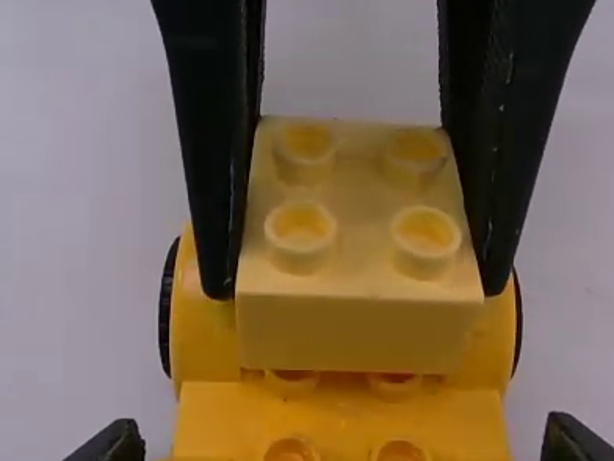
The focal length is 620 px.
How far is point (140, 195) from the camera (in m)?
0.152
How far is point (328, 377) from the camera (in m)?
0.099
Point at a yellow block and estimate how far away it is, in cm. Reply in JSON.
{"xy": [357, 270], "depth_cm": 8.4}
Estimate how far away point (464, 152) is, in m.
0.099
